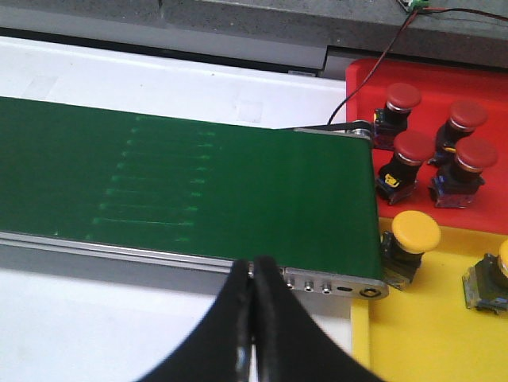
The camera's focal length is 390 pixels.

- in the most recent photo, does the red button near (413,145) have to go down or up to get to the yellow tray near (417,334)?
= down
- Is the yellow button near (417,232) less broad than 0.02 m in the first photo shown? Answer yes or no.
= No
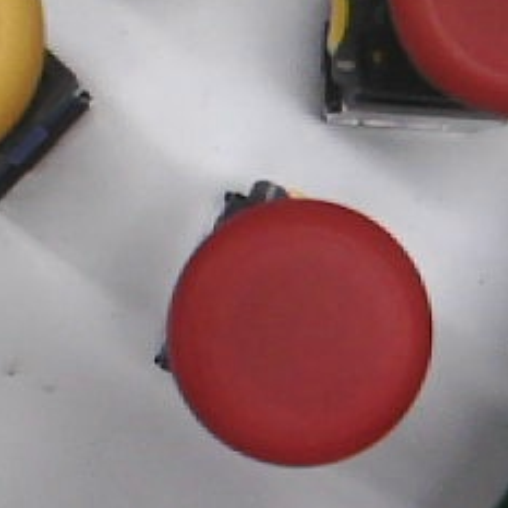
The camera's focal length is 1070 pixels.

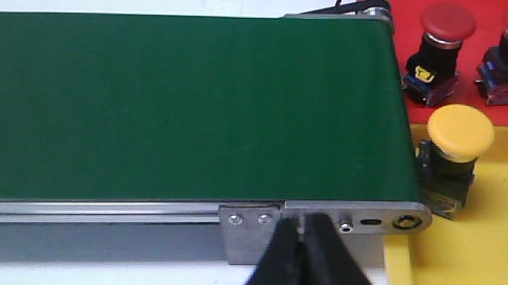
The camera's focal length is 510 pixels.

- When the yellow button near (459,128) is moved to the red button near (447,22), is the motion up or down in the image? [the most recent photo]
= up
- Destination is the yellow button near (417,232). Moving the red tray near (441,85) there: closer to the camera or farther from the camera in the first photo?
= closer
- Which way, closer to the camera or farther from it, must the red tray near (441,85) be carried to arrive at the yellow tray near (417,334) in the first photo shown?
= closer
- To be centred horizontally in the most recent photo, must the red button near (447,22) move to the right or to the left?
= left
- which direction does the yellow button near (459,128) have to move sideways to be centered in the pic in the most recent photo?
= left
